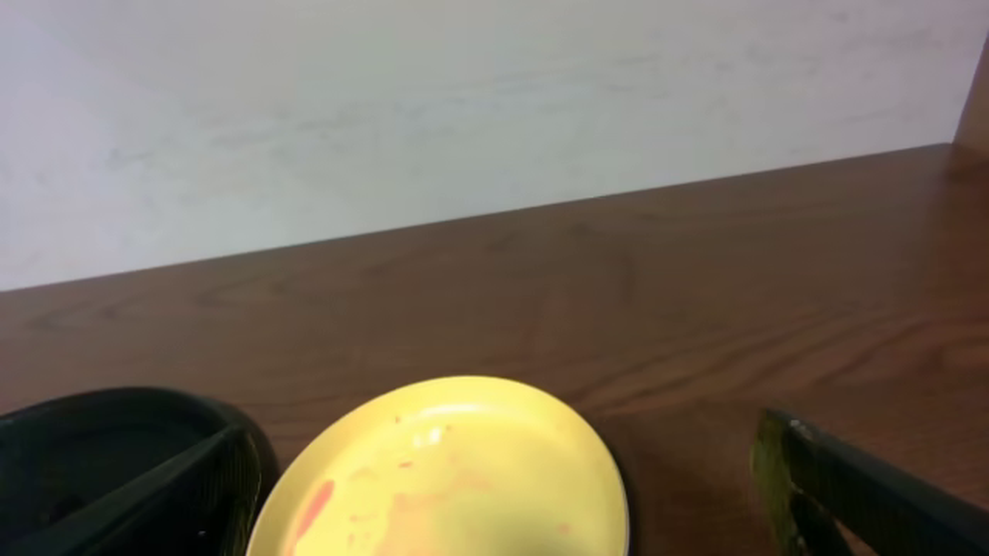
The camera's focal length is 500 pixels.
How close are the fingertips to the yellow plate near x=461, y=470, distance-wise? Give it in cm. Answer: 22.0cm
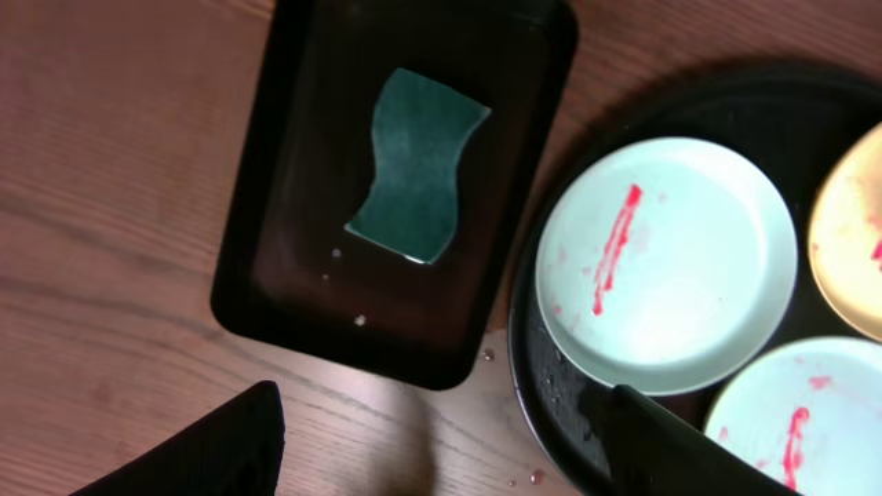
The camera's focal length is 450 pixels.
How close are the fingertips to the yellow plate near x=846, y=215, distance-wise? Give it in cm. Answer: 36.8cm
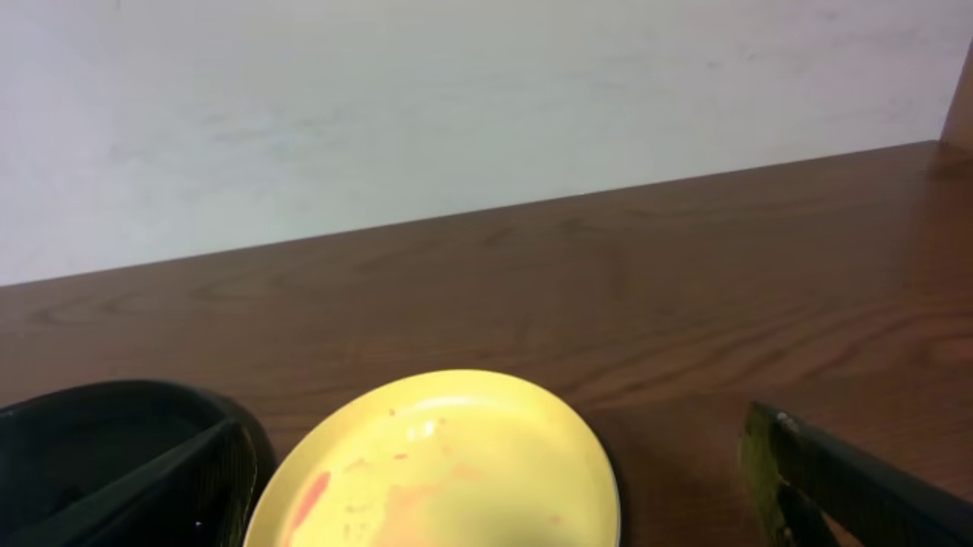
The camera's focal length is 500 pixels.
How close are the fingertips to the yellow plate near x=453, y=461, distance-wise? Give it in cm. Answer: 22.1cm
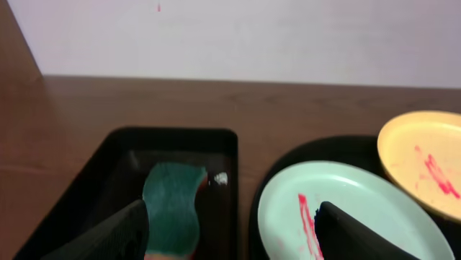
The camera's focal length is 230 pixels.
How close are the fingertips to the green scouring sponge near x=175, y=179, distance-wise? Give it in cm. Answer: 19.5cm
